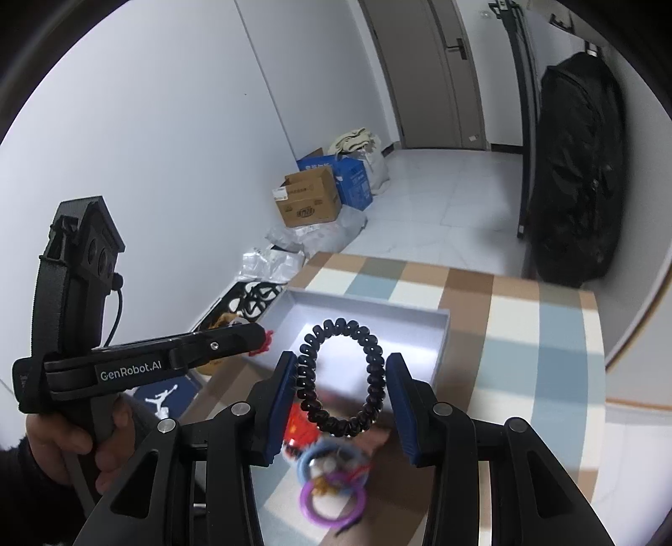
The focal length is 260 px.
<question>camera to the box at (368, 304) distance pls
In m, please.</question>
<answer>0.25 m</answer>
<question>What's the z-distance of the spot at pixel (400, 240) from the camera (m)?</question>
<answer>1.14 m</answer>
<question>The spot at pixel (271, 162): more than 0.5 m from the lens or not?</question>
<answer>Yes</answer>
